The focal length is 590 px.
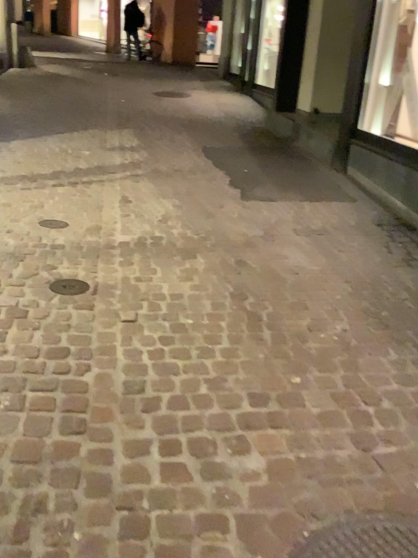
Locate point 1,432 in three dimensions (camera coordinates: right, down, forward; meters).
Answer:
(-0.68, 0.50, 1.93)

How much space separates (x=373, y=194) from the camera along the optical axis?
15.8ft

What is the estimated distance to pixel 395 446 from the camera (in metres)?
2.03

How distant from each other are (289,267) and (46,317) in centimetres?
142

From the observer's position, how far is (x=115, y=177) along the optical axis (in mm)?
4895

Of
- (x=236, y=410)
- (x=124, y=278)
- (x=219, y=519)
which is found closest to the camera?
(x=219, y=519)

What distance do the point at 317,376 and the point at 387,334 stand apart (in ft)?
1.72

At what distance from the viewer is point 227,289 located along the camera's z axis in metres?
3.09

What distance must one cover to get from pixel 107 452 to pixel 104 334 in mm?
760

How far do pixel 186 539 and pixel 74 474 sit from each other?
406 millimetres

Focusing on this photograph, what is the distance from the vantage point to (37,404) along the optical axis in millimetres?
2089

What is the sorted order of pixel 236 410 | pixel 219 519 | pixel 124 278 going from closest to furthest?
1. pixel 219 519
2. pixel 236 410
3. pixel 124 278

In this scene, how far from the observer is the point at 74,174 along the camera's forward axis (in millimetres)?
4880

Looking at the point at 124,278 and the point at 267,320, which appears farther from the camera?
the point at 124,278

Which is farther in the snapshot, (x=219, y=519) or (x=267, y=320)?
(x=267, y=320)

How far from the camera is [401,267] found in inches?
137

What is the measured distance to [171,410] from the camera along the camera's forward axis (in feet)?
7.00

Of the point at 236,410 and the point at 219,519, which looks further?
the point at 236,410

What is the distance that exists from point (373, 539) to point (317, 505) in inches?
6.9

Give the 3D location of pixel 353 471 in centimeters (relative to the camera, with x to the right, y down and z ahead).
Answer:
(46, 61, 191)

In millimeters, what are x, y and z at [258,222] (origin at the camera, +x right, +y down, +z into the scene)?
(341, -389, 4070)

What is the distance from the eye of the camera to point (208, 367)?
7.90 ft

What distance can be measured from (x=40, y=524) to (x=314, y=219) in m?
3.03
